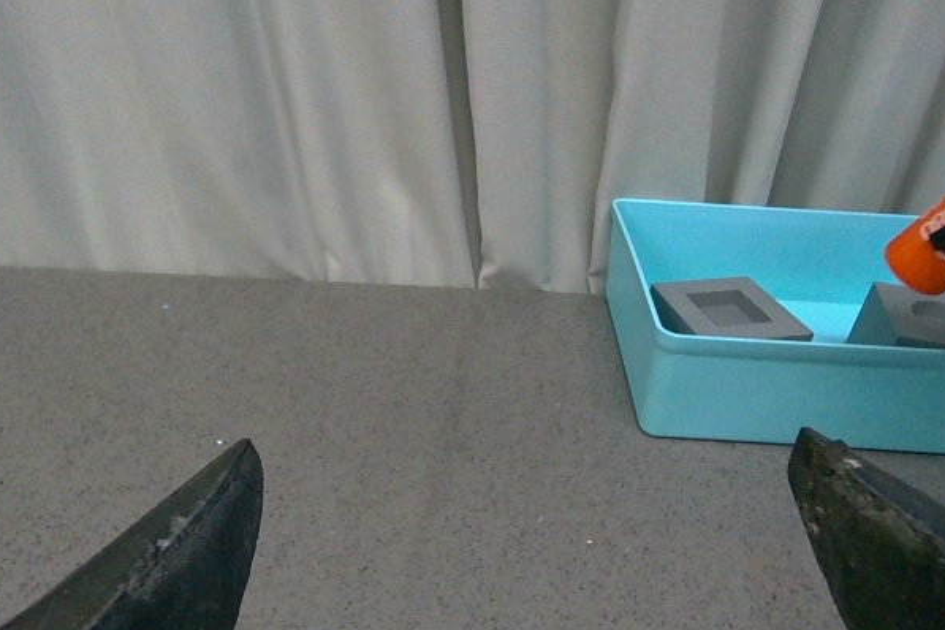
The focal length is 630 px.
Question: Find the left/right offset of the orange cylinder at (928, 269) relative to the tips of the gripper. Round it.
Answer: 11 inches to the right

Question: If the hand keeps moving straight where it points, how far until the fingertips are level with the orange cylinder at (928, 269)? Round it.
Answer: 11 inches

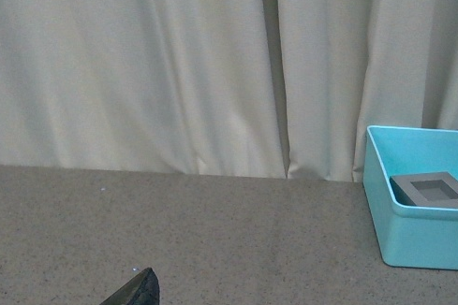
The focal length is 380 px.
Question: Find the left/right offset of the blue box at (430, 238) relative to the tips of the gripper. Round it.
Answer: 7 inches to the right

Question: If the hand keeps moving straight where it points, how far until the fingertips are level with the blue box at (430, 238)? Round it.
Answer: 12 inches

